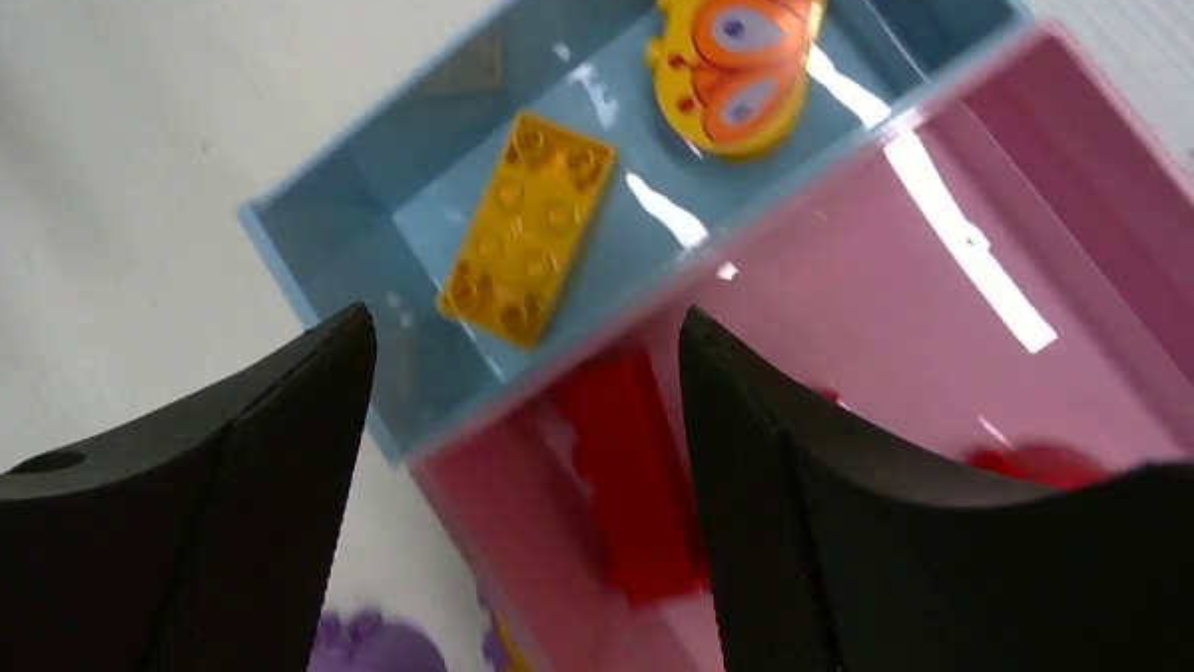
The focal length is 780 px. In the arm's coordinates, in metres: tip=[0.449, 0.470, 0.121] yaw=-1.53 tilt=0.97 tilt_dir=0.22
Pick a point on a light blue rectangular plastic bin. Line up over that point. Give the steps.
Light blue rectangular plastic bin: pixel (367, 222)
Where the gripper would land: (559, 320)
Gap right in the image ≈ -0.073 m
Gap up in the image ≈ 0.027 m
Image right, in the arm's axes = (cos(yaw), sin(yaw)) = (cos(-1.53), sin(-1.53)) = (0.041, -0.999)
Image up, in the arm's axes = (-sin(yaw), cos(yaw)) = (0.999, 0.041)
Move = gap right × image right + gap up × image up = -0.073 × (0.041, -0.999) + 0.027 × (0.999, 0.041) = (0.024, 0.074) m
Target = tip + move = (0.449, 0.470) + (0.024, 0.074) = (0.473, 0.544) m
Distance to move = √(0.024² + 0.074²) = 0.078 m
Lined up already (within 0.02 m)? 0.078 ≥ 0.02, so no
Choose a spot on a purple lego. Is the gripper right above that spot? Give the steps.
Purple lego: pixel (371, 661)
Where the gripper would land: (559, 320)
Gap right in the image ≈ -0.071 m
Gap up in the image ≈ -0.108 m
Image right, in the arm's axes = (cos(yaw), sin(yaw)) = (cos(-1.53), sin(-1.53)) = (0.041, -0.999)
Image up, in the arm's axes = (-sin(yaw), cos(yaw)) = (0.999, 0.041)
Move = gap right × image right + gap up × image up = -0.071 × (0.041, -0.999) + (-0.108) × (0.999, 0.041) = (-0.111, 0.067) m
Target = tip + move = (0.449, 0.470) + (-0.111, 0.067) = (0.338, 0.537) m
Distance to move = √((-0.111)² + 0.067²) = 0.130 m
Lined up (within 0.02 m)? 0.130 ≥ 0.02, so no
